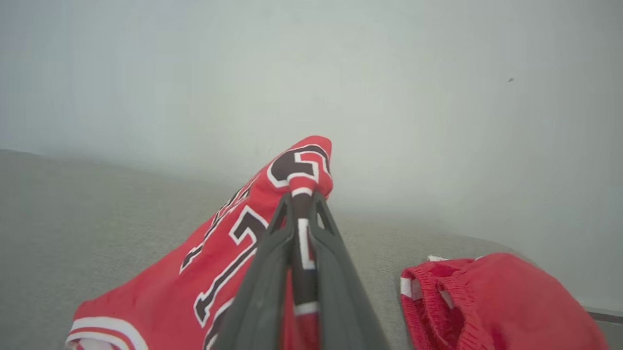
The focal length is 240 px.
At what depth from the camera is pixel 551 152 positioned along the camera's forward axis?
0.395 m

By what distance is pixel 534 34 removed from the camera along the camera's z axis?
0.312 meters

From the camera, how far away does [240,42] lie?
37.4 centimetres

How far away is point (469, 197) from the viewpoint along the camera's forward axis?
1.528 feet

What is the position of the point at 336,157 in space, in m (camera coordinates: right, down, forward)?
(0.048, -0.068, 0.460)

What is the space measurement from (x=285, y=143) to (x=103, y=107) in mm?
380

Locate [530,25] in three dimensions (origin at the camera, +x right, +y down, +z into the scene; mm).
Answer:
(297, -228, 307)

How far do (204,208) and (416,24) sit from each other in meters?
0.393

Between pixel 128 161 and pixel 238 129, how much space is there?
0.297 m

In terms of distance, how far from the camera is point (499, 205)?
0.466 meters

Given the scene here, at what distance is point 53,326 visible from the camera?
18.8 cm

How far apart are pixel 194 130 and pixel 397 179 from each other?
41.1 cm

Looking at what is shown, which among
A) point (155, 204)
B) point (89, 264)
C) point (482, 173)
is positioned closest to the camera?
point (89, 264)

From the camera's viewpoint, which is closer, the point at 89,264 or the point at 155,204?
the point at 89,264

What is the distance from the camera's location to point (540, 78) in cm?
33.9

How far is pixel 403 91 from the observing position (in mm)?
379

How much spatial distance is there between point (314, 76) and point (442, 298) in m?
0.353

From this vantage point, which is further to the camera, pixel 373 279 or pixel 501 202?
pixel 501 202

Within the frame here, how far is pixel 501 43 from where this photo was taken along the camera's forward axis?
0.325 m

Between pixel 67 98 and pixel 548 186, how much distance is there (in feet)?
3.162

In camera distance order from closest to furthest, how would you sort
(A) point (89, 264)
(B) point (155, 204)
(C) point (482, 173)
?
(A) point (89, 264) → (B) point (155, 204) → (C) point (482, 173)

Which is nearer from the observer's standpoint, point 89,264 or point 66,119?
point 89,264

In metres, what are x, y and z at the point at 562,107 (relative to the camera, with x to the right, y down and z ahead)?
(0.392, -0.134, 0.354)
